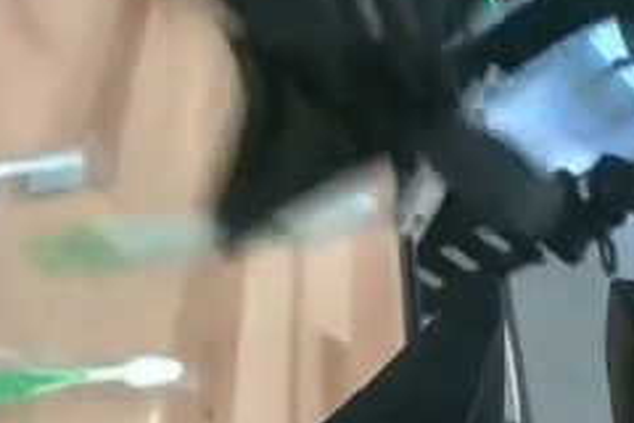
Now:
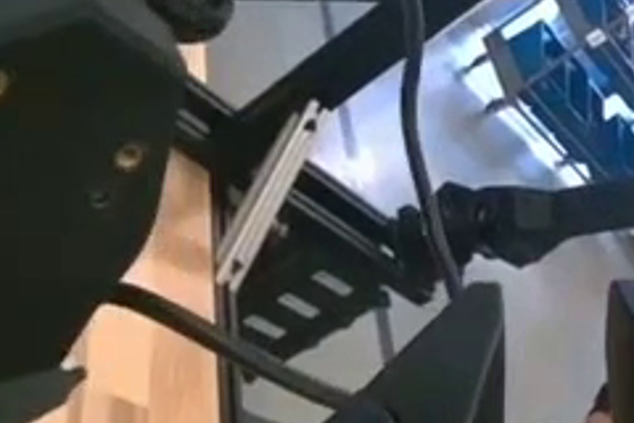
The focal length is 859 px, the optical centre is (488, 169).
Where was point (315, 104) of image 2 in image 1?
[495, 70]
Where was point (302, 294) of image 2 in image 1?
[464, 248]
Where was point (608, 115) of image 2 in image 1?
out of view
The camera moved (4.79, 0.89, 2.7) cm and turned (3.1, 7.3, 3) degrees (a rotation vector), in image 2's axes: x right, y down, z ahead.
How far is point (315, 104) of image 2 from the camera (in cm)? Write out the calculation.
Match in image 1: (495, 70)
Lens distortion: small
Without the rotation = (495, 70) rotated by (-3.1, -7.3, -3) degrees = (381, 119)
Parallax in x = 381 - 315 = 66 px
Pixels from centre = 381 - 488 = -107 px
Depth = (focal length * move right - pixels from centre * move ahead) / parallax = (859 * 4.79 - (-107) * 2.7) / 66 = (4114.61 - (-288.9)) / 66 = 4403.51 / 66 = 66.7 cm
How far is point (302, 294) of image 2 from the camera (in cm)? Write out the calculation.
Match in image 1: (464, 248)
Lens distortion: small
Without the rotation = (464, 248) rotated by (-3.1, -7.3, -3) degrees = (358, 300)
Parallax in x = 358 - 302 = 56 px
Pixels from centre = 358 - 488 = -130 px
Depth = (focal length * move right - pixels from centre * move ahead) / parallax = (859 * 4.79 - (-130) * 2.7) / 56 = (4114.61 - (-351)) / 56 = 4465.61 / 56 = 79.7 cm
